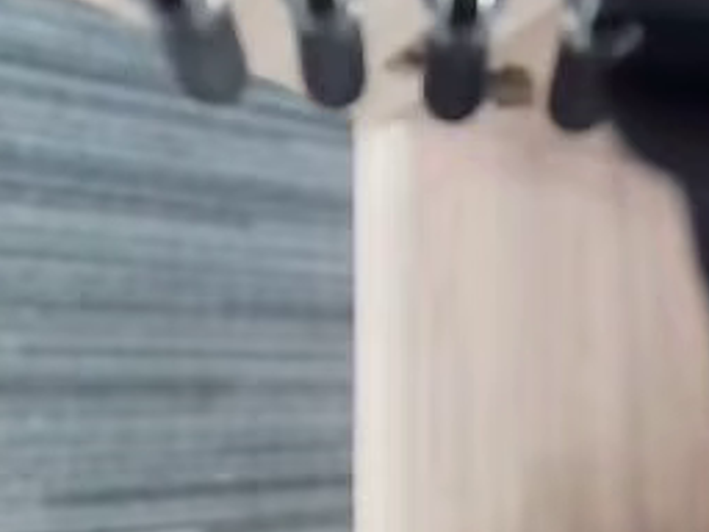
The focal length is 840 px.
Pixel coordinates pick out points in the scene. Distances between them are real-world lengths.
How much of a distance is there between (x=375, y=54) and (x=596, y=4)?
475mm

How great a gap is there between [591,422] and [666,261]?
16.6 cm

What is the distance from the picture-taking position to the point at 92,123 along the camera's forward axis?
597 millimetres

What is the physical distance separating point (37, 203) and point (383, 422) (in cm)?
27.7

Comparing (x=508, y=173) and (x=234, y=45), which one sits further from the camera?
(x=508, y=173)

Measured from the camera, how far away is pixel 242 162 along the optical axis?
638 millimetres

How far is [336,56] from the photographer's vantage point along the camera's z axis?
168 millimetres

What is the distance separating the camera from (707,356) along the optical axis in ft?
2.37

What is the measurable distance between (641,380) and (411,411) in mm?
221

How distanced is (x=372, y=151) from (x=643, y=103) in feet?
1.95

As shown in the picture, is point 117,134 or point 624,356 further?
point 624,356

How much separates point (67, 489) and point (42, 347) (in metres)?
0.09

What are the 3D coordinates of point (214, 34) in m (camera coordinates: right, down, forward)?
(-0.024, -0.042, 0.155)

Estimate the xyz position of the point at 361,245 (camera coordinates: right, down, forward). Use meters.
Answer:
(0.007, -0.018, 0.658)

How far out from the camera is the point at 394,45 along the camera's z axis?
0.52 m

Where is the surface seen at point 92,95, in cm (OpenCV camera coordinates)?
(-17.5, -11.7, 59.9)

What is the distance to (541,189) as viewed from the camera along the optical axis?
667 millimetres

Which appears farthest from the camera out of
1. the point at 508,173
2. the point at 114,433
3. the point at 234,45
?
the point at 508,173

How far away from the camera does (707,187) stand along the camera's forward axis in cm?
6.5

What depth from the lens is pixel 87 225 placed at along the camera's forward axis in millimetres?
587

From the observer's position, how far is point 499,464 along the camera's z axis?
62.2 centimetres

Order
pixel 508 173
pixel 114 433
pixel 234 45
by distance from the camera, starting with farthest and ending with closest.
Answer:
pixel 508 173 → pixel 114 433 → pixel 234 45
